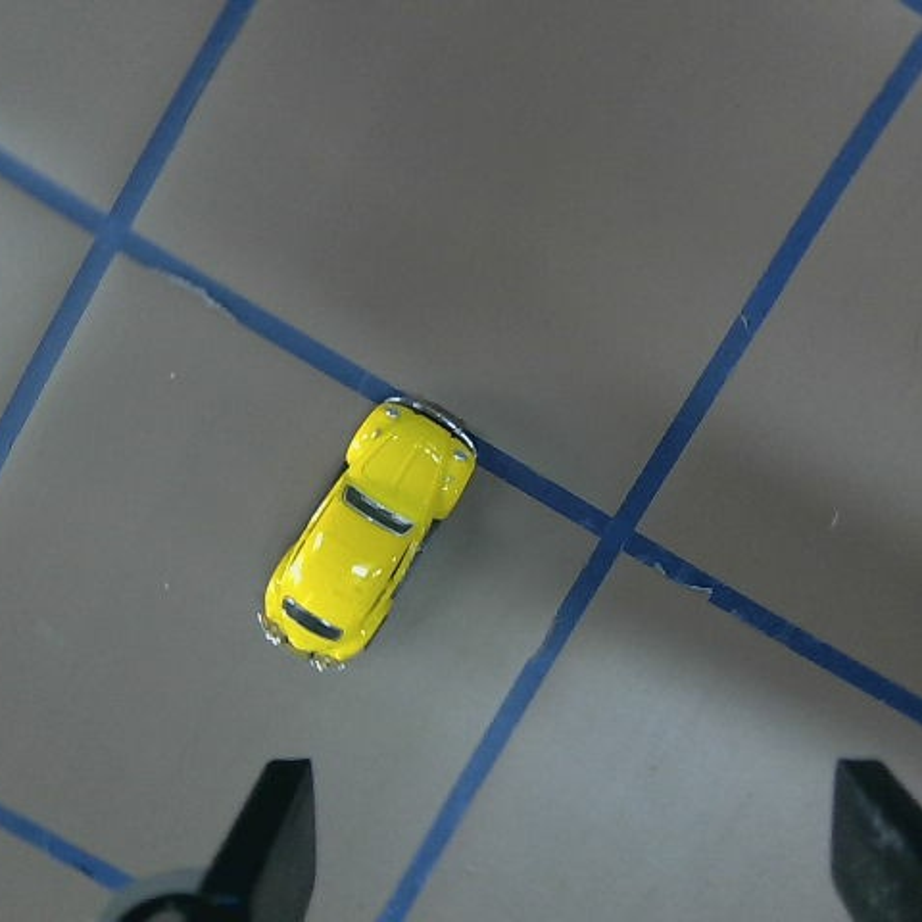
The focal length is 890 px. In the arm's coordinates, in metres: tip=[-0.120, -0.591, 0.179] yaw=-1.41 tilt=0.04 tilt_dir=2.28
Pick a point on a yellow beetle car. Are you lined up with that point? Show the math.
Yellow beetle car: at (410, 460)
Where the gripper would land: (546, 552)
Offset right in the image ≈ -0.049 m
Offset up in the image ≈ 0.040 m
Image right, in the arm's axes = (cos(yaw), sin(yaw)) = (cos(-1.41), sin(-1.41)) = (0.160, -0.987)
Image up, in the arm's axes = (-sin(yaw), cos(yaw)) = (0.987, 0.160)
Move = offset right · image right + offset up · image up = -0.049 · (0.160, -0.987) + 0.040 · (0.987, 0.160) = (0.032, 0.055) m
New position = tip + move = (-0.120, -0.591) + (0.032, 0.055) = (-0.088, -0.536) m
Length of the move = √(0.032² + 0.055²) = 0.064 m
Lined up (within 0.02 m)? 0.064 ≥ 0.02, so no
